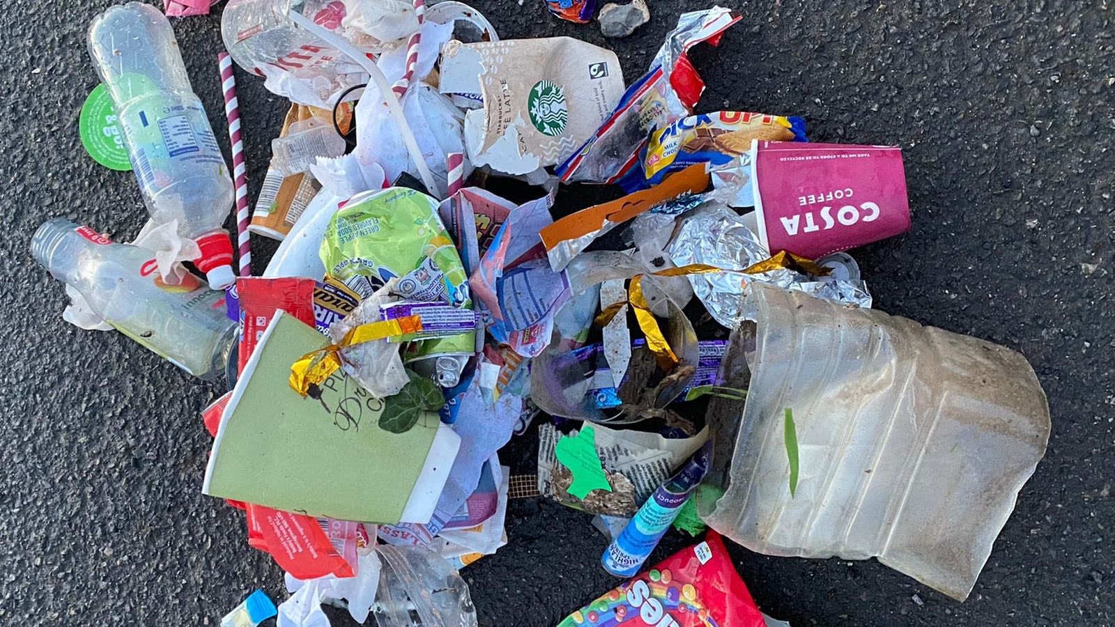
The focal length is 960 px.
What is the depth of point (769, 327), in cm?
60.6
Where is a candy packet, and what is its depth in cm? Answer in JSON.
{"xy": [678, 593], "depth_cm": 72.2}
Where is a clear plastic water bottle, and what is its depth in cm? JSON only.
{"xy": [141, 296], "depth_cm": 73.0}
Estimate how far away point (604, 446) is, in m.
0.700
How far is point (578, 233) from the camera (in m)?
0.668
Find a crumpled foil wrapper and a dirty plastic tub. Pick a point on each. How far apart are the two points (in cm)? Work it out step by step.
Crumpled foil wrapper: pixel (741, 253), depth: about 68.5 cm
Dirty plastic tub: pixel (872, 437), depth: about 62.2 cm
Difference across the image: about 14.3 cm
Depth difference = 68.5 - 62.2 = 6.3 cm
Total distance = sqrt(difference across the image^2 + depth difference^2) = sqrt(14.3^2 + 6.3^2) = 15.6 cm
